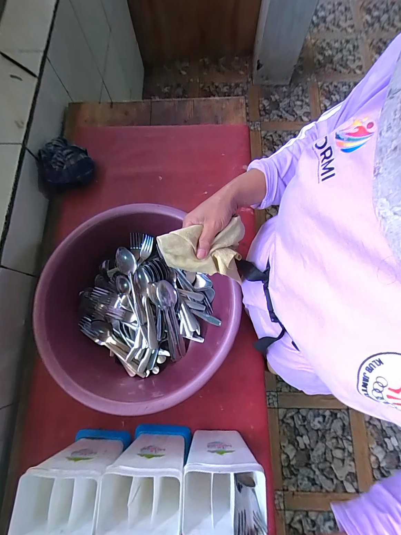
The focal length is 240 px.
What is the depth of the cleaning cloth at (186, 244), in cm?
35.5
